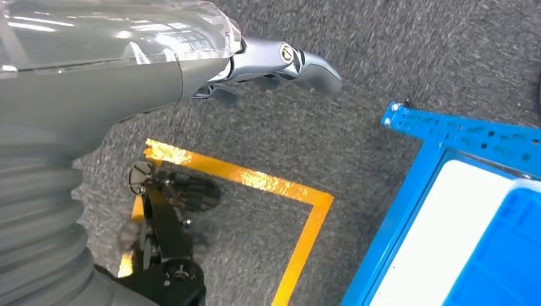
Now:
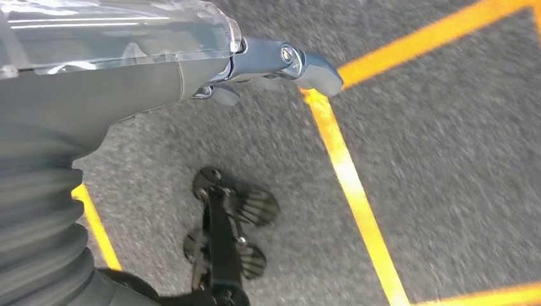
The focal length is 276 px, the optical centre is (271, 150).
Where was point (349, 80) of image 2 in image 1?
hidden
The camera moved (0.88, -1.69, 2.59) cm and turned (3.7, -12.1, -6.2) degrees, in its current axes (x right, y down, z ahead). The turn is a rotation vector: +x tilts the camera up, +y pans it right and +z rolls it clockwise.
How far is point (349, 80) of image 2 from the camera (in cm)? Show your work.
Match in image 1: hidden, so can't triangulate
Estimated depth ≈ 32.5 cm
